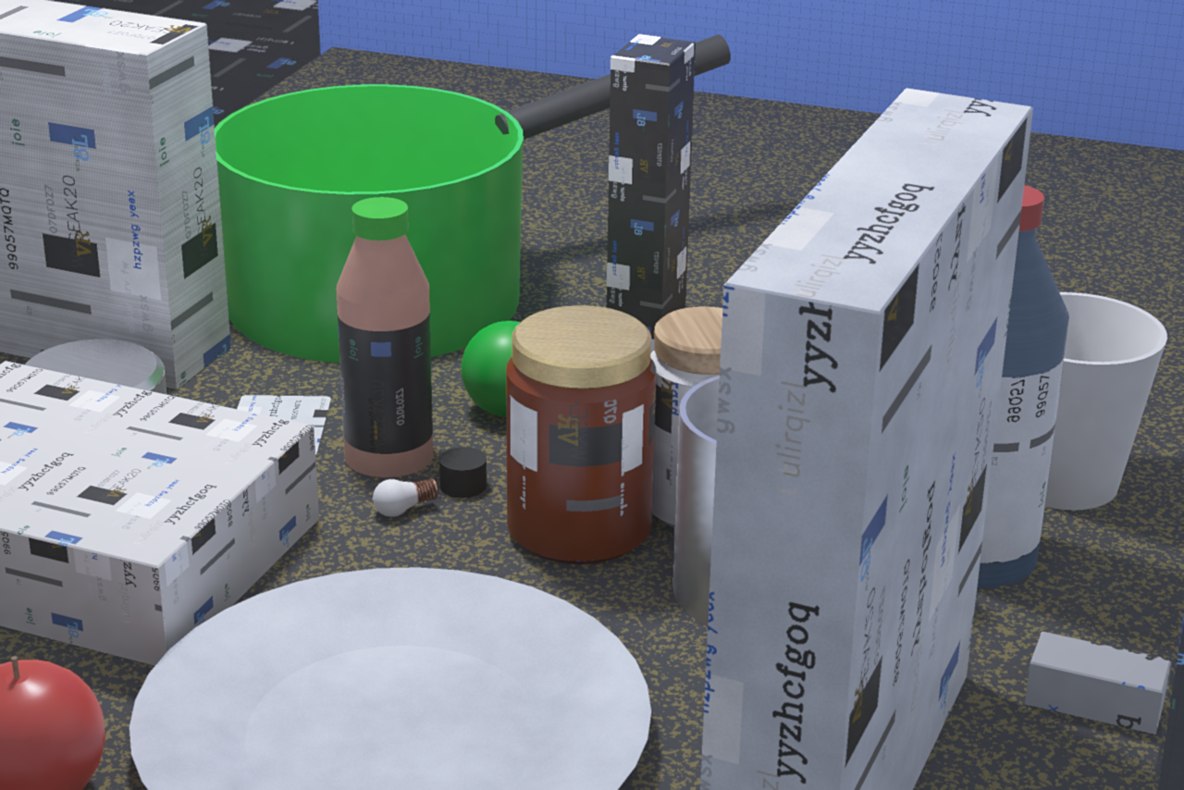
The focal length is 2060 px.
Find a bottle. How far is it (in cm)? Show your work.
Position in the image: (385, 346)
Endpoints: (379, 197), (389, 476)
Apparent size = sqrt((389 - 379)**2 + (476 - 197)**2) = 279 px
Actual size ~ 15.9 cm
Depth = focal length * actual size / apparent size = 2060 * 15.9 / 279 = 117.4 cm
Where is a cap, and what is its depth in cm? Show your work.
Position in the image: (462, 472)
Endpoints: (462, 447), (462, 497)
Apparent size = 497 - 447 = 50 px
Actual size ~ 2.9 cm
Depth = focal length * actual size / apparent size = 2060 * 2.9 / 50 = 119.5 cm
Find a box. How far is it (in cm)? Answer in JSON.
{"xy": [139, 509], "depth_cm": 101.2}
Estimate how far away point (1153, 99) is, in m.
1.633
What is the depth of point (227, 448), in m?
1.068
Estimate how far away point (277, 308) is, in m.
1.285
